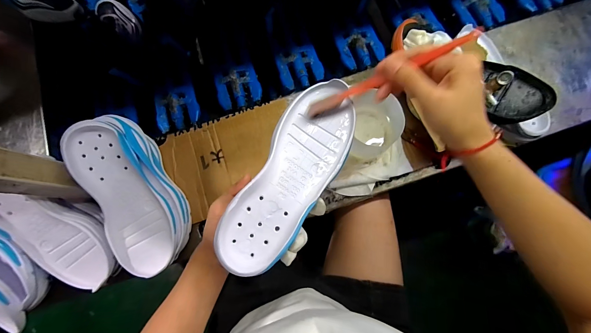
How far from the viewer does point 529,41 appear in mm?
511

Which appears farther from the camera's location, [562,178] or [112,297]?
[112,297]

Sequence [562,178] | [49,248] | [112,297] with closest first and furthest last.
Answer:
[49,248] → [562,178] → [112,297]

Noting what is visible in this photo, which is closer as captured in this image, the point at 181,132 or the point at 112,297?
the point at 181,132

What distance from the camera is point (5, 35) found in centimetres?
74.3

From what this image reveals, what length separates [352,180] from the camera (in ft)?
1.447

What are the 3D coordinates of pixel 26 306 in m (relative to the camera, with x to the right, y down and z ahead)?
(-0.410, 0.213, 0.386)

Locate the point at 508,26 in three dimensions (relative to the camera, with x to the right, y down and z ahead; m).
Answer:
(0.434, -0.284, 0.517)

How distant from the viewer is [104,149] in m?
0.365

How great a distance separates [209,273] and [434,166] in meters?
0.412

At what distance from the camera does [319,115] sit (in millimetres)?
311

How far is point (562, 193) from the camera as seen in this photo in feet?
2.236

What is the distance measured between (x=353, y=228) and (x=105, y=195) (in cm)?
41.2

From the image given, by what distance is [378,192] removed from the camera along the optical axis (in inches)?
18.09

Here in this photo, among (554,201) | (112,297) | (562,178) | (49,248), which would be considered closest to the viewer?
(554,201)

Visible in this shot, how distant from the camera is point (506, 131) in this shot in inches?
18.11

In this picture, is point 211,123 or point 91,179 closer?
point 91,179

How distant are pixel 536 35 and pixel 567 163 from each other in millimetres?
389

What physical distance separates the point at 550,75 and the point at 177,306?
0.753m

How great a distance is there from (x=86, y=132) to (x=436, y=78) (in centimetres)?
43.8

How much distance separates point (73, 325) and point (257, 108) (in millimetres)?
1382

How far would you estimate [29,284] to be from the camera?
0.384m

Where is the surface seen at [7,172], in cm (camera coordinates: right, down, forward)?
(-32.7, 0.7, 28.8)
